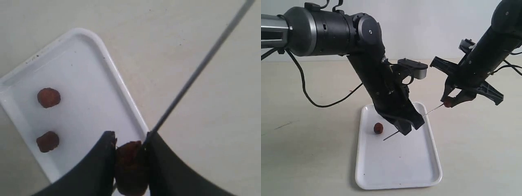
depth of the skewer seen at (195, 73)	191 millimeters
the spot at pixel (58, 8) behind the spot at pixel (201, 25) (depth)	43 millimeters
the tray seen at (82, 40) observed depth	222 millimeters
dist the skewer seen at (195, 73) to the tray seen at (82, 40)	125 millimeters
